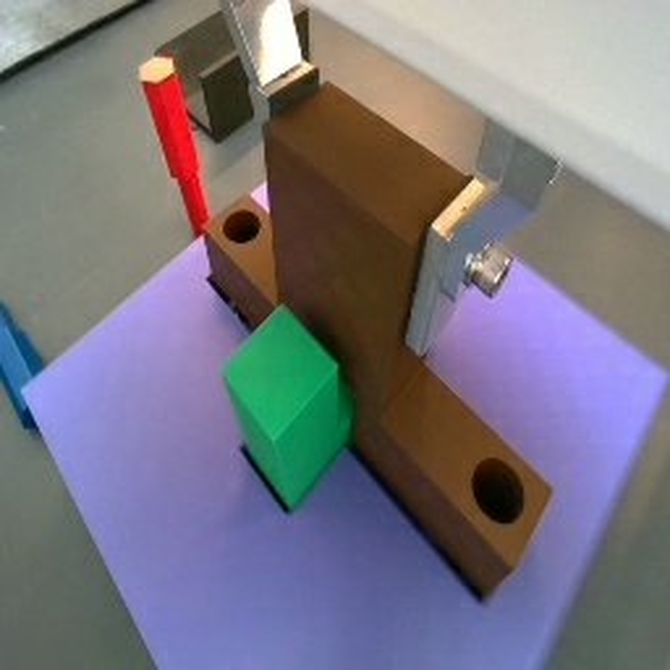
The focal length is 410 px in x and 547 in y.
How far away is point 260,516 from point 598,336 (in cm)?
18.2

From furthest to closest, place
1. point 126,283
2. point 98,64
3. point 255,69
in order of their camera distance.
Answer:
point 98,64 → point 126,283 → point 255,69

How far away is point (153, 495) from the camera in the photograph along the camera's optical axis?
180 millimetres

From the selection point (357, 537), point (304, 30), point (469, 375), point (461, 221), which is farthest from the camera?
point (304, 30)

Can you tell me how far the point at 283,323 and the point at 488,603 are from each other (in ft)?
0.38

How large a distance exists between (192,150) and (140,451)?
162 mm

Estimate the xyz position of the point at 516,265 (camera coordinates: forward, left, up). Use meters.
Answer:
(0.232, -0.108, 0.031)

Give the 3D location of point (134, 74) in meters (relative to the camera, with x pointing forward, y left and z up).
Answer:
(0.426, 0.202, 0.208)

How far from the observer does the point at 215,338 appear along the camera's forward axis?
0.706 feet

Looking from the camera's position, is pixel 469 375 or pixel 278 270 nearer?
pixel 278 270

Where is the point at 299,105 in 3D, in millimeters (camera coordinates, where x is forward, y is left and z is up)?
(143, 10, 61)

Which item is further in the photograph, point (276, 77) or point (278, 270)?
point (278, 270)

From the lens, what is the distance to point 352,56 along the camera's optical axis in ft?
1.40

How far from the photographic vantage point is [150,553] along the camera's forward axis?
0.17 m

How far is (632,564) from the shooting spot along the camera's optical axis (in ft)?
0.70

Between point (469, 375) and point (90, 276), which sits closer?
point (469, 375)

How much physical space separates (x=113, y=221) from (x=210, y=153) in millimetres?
94

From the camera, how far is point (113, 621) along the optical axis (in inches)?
8.16

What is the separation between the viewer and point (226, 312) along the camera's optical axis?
222mm

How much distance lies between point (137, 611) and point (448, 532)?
4.97 inches

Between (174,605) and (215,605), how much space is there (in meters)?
0.02

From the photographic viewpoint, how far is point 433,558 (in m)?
0.17

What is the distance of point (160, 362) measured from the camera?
210 mm
